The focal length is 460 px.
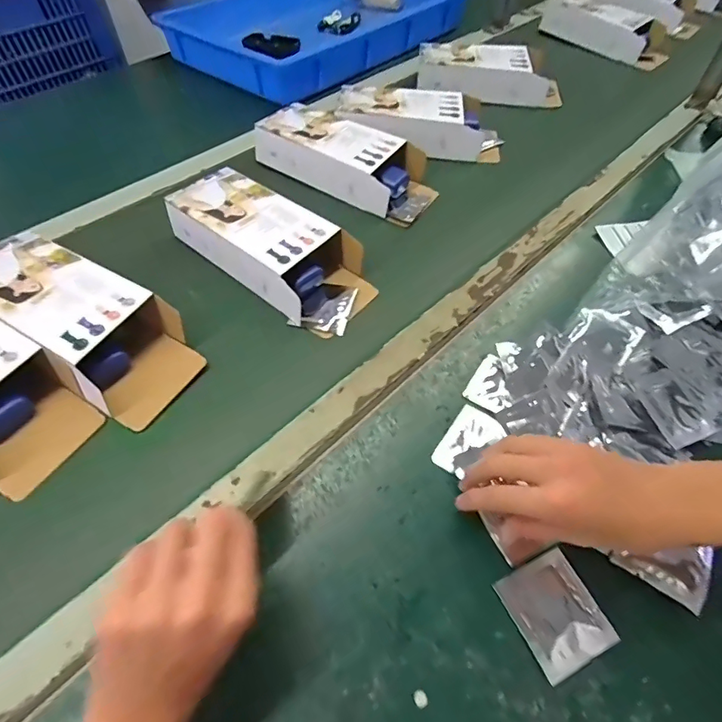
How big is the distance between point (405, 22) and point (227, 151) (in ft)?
1.503

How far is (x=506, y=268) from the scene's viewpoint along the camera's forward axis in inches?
21.51

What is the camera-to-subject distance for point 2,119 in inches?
58.32

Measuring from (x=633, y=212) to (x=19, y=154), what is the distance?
1.850 m

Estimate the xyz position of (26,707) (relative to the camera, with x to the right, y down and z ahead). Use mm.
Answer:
(-218, 226, 299)

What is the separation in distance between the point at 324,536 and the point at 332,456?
0.223ft

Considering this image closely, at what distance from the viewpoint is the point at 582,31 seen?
3.020 ft

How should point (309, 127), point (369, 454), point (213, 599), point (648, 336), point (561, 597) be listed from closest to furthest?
point (213, 599)
point (561, 597)
point (369, 454)
point (648, 336)
point (309, 127)

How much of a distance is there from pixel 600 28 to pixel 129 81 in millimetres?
1399

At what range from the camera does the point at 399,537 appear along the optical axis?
369 mm

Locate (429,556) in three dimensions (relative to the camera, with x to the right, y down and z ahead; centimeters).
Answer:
(5.4, 15.3, 35.8)

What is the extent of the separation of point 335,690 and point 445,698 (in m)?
0.074

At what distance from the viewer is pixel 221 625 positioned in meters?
0.244

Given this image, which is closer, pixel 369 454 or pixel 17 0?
pixel 369 454

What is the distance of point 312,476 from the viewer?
395 mm

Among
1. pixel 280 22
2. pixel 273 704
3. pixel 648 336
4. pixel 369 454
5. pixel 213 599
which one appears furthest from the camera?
pixel 280 22

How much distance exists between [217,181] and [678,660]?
2.048 ft

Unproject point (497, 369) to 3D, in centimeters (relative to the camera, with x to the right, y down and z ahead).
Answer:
(13.6, 0.9, 45.4)

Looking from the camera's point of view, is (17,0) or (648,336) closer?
(648,336)

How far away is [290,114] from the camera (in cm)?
64.9

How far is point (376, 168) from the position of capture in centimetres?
58.6

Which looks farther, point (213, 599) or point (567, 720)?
point (567, 720)

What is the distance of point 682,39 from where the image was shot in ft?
3.145
